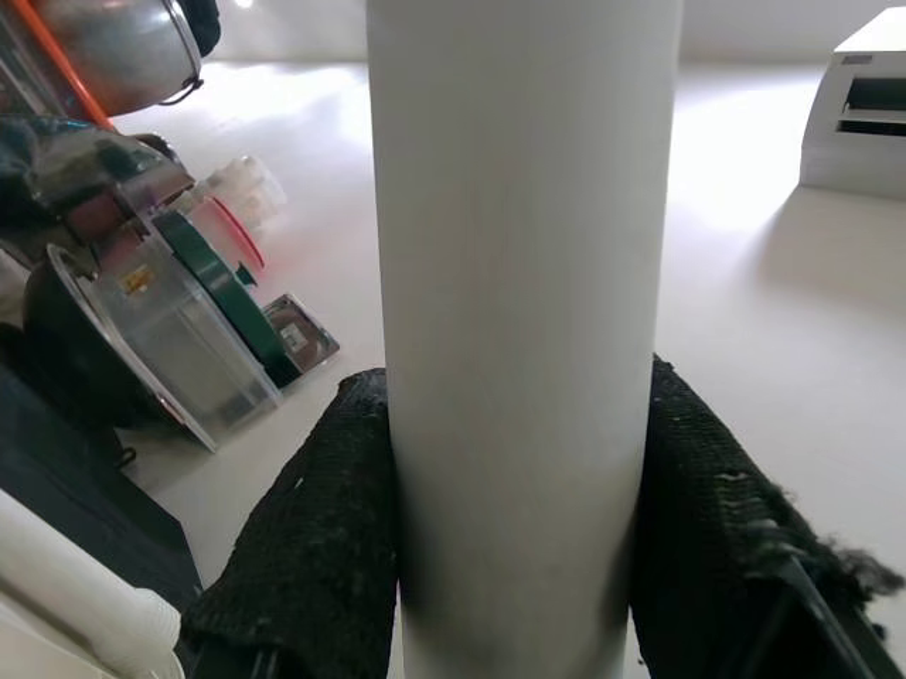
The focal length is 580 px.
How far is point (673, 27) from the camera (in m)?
0.058
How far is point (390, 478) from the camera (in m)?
0.070
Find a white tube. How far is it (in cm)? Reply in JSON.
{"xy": [520, 109], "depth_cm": 5.5}
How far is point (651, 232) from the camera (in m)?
0.061
